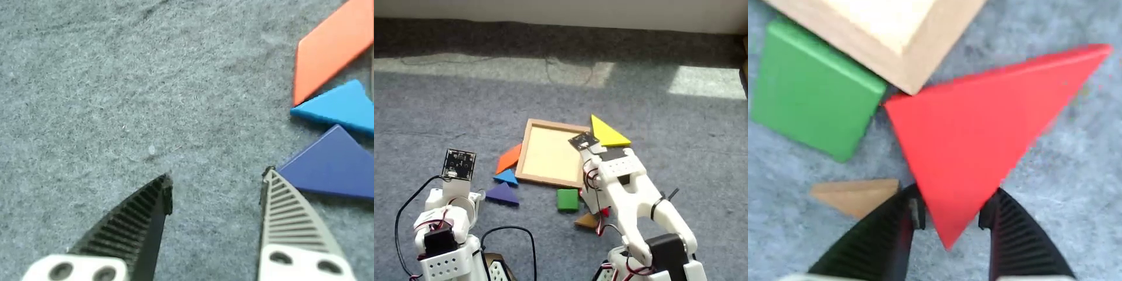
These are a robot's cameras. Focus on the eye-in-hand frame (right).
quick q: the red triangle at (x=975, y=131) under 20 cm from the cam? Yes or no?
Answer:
yes
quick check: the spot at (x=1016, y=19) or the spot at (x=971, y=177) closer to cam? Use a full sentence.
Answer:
Of the spot at (x=1016, y=19) and the spot at (x=971, y=177), the shallower in depth is the spot at (x=1016, y=19).
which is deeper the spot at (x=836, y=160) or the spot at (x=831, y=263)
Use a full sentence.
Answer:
Comparing the spot at (x=836, y=160) with the spot at (x=831, y=263), the object at greater depth is the spot at (x=836, y=160).
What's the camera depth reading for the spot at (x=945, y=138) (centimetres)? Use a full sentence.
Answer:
From the viewpoint of this photo, the spot at (x=945, y=138) is 9.9 cm away.
